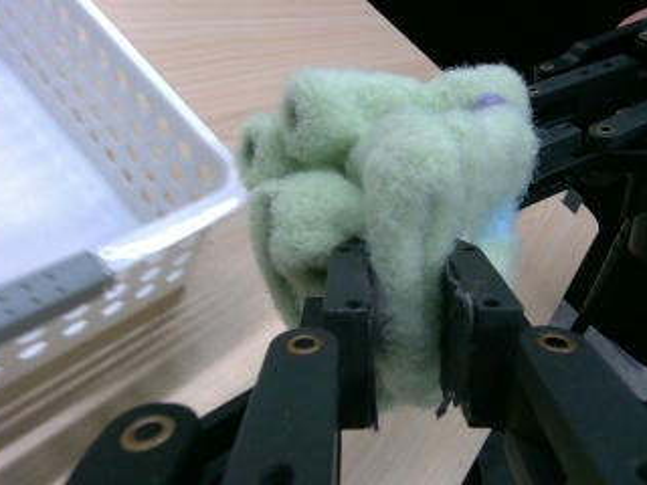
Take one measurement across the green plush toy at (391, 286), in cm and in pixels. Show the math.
True span ≈ 7.7 cm
Opposite edges: (386, 74), (394, 401)
Span in the image = sqrt((394 - 386)^2 + (401 - 74)^2) = 327 px
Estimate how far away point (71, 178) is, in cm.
22.8
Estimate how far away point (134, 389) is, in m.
0.187
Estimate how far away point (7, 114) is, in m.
0.233
